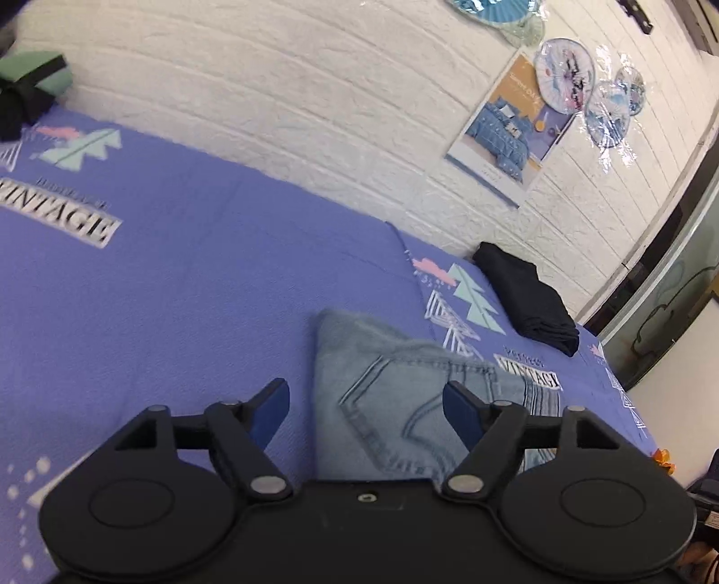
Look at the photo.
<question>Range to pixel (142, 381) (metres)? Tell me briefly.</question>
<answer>From where the picture was taken, pixel (142, 381) is about 0.154 m away.</answer>
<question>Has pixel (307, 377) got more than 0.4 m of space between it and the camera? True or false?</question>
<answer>False.</answer>
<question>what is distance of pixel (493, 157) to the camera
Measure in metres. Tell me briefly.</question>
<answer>The distance between the lens and pixel (493, 157) is 0.554 m.</answer>
